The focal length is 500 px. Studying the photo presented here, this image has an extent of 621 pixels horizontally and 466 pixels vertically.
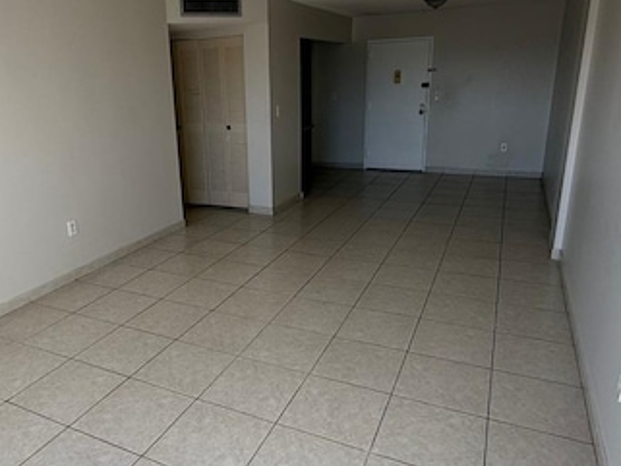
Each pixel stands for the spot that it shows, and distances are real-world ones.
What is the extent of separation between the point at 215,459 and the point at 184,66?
4473mm

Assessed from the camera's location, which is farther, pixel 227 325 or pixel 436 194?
pixel 436 194

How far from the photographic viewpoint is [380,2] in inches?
233

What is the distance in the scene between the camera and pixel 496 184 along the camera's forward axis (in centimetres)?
698

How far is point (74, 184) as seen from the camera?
366 cm

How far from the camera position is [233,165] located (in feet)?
18.4

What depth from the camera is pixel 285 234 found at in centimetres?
494

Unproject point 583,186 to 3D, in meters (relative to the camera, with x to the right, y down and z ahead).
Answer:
(1.74, -0.30, 3.51)

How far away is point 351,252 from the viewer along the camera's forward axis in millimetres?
4470

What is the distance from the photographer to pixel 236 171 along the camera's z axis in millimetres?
5633

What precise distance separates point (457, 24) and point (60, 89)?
5502 millimetres

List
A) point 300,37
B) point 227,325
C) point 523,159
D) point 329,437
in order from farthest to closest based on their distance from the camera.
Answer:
1. point 523,159
2. point 300,37
3. point 227,325
4. point 329,437

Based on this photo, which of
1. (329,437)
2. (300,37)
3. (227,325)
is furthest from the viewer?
(300,37)

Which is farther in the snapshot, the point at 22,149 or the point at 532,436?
the point at 22,149

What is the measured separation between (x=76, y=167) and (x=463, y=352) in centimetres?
297

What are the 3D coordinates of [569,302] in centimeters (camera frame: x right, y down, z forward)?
(161, 44, 343)

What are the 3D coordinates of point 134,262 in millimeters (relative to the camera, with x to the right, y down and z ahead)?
(-1534, 250, 4167)

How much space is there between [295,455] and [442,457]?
59 cm

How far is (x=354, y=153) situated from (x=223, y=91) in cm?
320

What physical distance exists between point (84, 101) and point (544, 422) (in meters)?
3.55

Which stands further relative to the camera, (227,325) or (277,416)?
(227,325)

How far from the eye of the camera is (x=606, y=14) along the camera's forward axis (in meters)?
3.38

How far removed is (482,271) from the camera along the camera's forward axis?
4.06 metres
